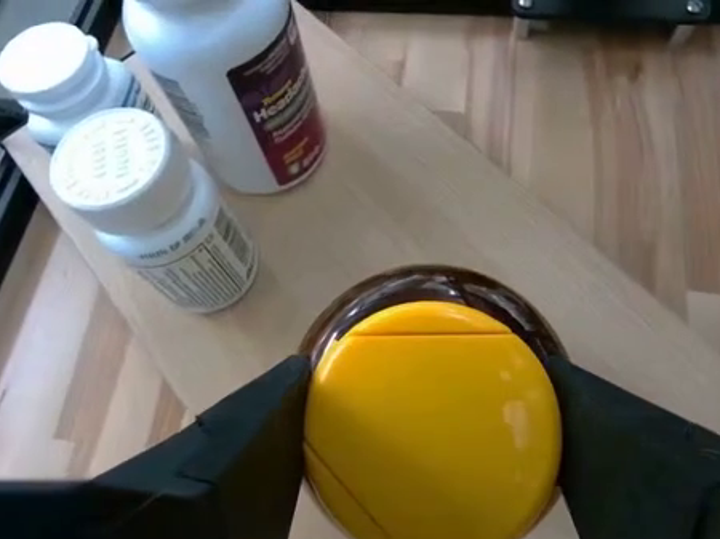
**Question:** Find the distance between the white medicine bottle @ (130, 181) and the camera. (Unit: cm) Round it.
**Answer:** 17

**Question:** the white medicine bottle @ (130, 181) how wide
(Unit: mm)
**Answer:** 47

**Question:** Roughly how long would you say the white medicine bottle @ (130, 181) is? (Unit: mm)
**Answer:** 98

